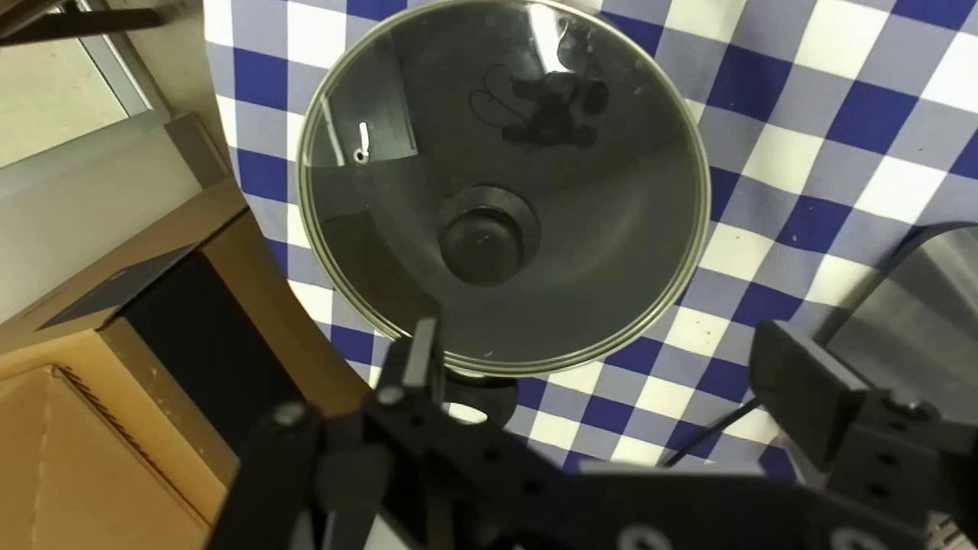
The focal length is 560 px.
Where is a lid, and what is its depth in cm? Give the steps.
Location: (611, 237)
Opposite edges: (298, 189), (710, 189)
Apparent span = 710 − 298 = 412 px
Real span ≈ 24.2 cm
Distance = focal length × real span / apparent span = 560 × 24.2 / 412 = 32.9 cm
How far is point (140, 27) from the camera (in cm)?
103.0
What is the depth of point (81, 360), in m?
0.604
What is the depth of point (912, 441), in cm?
10.2
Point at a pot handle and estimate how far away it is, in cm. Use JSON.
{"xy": [493, 401], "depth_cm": 41.1}
